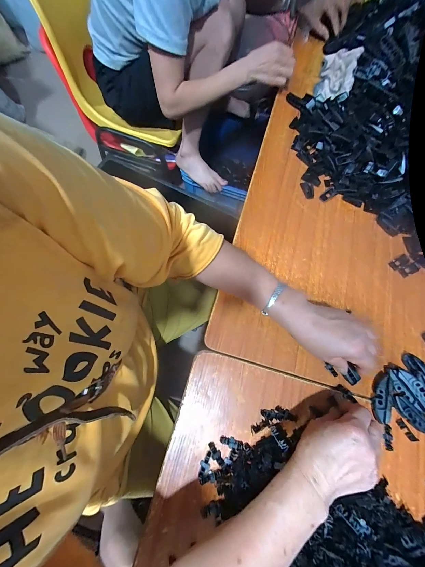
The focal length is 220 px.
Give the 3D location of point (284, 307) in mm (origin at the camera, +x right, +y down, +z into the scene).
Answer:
(100, 33, 304)

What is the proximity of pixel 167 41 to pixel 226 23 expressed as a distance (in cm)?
17.1

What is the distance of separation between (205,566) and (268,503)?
0.08 metres

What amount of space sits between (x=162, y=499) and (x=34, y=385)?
27.8cm

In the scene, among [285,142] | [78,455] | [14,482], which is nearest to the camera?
[14,482]

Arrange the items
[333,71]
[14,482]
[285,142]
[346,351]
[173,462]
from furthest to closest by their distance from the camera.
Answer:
1. [333,71]
2. [285,142]
3. [173,462]
4. [346,351]
5. [14,482]

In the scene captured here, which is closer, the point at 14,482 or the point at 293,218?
the point at 14,482

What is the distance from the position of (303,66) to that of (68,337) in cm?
84.2

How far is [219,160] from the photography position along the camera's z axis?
1159 millimetres

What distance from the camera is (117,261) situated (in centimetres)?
20.6

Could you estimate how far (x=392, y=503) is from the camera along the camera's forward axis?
1.040ft

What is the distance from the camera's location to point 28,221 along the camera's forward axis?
0.14 m

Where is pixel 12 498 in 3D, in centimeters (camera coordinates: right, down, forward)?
(-15.2, 16.4, 16.8)

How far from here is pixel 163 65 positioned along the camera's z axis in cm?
49.3

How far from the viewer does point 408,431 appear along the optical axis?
0.34m

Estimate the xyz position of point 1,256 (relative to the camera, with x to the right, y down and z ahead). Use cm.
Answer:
(-13.5, -1.7, 14.1)

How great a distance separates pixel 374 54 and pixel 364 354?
0.69 meters

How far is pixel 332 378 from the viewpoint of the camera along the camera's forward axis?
0.36 m

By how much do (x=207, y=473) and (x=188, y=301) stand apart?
297mm

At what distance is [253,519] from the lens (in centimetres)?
23.0

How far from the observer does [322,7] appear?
598 mm

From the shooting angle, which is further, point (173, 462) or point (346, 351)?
point (173, 462)

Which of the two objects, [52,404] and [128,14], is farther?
[128,14]
